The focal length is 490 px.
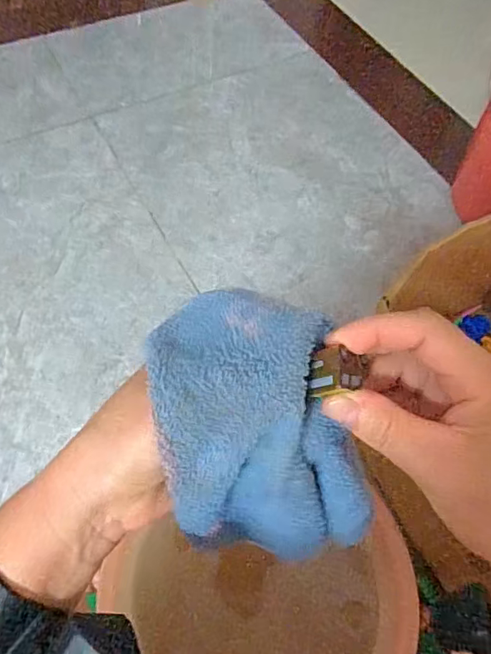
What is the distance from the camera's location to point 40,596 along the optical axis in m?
0.21

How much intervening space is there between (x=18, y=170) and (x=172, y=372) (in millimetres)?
1037

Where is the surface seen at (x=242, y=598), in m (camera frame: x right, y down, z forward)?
(-0.004, 0.355, 0.645)

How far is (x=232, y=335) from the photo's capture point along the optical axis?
0.726 ft

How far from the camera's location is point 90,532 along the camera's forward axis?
0.716 feet

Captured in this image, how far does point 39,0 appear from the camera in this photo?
4.757 ft

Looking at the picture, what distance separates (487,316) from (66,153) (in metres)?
0.92

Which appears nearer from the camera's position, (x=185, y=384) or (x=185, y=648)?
(x=185, y=384)

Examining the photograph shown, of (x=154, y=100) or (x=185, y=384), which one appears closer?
(x=185, y=384)

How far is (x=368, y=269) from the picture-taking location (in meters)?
0.96

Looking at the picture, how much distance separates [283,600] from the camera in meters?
0.64

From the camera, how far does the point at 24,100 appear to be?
1175mm

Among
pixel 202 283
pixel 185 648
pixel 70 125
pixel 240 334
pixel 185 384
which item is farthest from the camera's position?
pixel 70 125

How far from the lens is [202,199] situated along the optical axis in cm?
103.0

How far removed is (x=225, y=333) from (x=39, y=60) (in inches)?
53.27

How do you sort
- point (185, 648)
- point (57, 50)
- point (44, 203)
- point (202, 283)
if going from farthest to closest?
point (57, 50), point (44, 203), point (202, 283), point (185, 648)

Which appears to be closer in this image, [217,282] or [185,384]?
[185,384]

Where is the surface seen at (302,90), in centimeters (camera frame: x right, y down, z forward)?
(14.4, -59.6, 124.4)

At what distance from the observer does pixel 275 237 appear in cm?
98.3

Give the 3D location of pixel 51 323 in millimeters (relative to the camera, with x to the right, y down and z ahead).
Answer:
(-338, -6, 860)

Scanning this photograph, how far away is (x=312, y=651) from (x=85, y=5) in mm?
1726

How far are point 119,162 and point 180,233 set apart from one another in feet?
0.78

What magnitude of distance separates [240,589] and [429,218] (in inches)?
30.97
